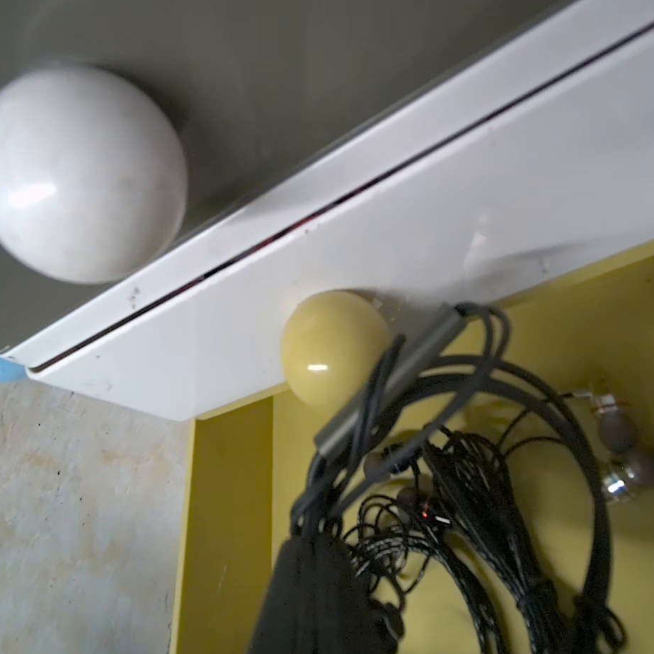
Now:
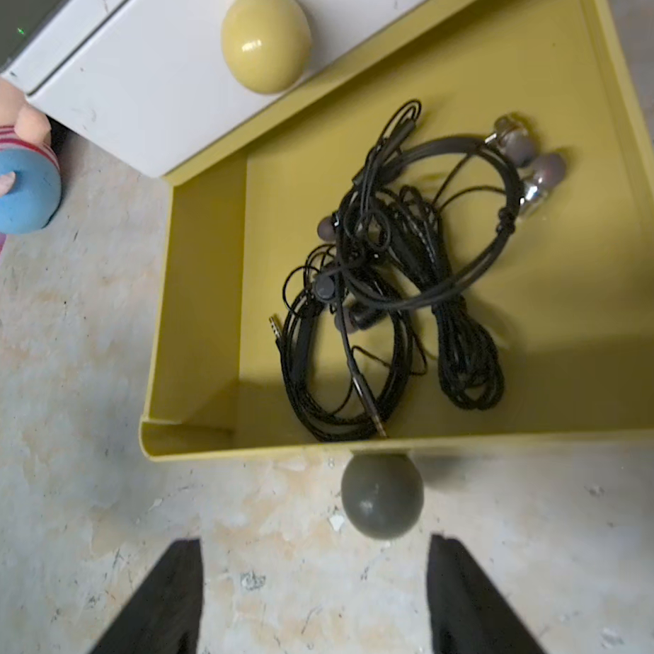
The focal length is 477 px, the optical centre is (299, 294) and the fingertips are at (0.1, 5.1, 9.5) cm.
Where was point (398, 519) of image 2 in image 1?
out of view
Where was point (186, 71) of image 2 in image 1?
[226, 349]
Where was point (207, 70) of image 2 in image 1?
[251, 347]
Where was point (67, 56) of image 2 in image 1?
[80, 344]
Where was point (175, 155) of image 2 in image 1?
[203, 406]
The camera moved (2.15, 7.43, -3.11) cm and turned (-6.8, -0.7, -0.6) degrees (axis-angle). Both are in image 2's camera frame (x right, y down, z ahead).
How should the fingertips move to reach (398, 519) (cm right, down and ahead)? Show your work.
In image 1: out of view, so can't triangulate
Depth by eye ≈ 15.5 cm
Right of the camera ≈ 3.2 cm
Down from the camera ≈ 6.9 cm
Offset = (right, down, depth) − fingertips = (3.2, 6.9, 15.5) − (0.1, 5.1, 9.5) = (3.1, 1.8, 6.0) cm
Would closing now pinch that exact spot? no
